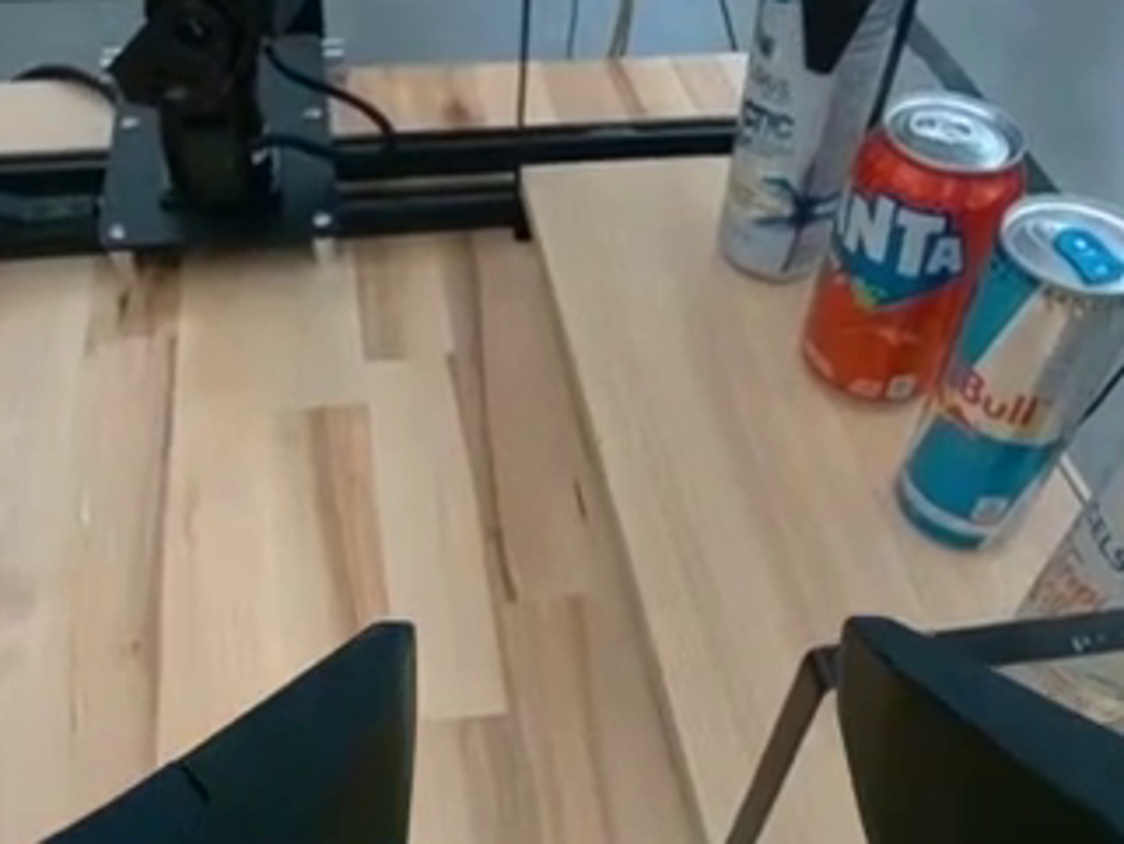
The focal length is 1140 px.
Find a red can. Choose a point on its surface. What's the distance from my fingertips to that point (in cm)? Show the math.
Where the fingertips would meet: pixel (643, 656), depth ≈ 10.9 cm
Red can: pixel (936, 183), depth ≈ 42.1 cm
Ahead = object depth − fingertip depth = 42.1 − 10.9 = 31.2 cm
Right of the fingertips ≈ 13.9 cm
Down from the fingertips ≈ -12.2 cm
Total distance = √(ahead² + right² + down²) = √(31.2² + 13.9² + (-12.2)²) = 36.3 cm
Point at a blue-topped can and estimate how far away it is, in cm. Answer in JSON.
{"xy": [1076, 264], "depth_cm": 36.4}
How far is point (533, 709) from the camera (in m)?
0.449
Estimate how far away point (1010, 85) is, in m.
2.505
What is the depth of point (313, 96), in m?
0.685
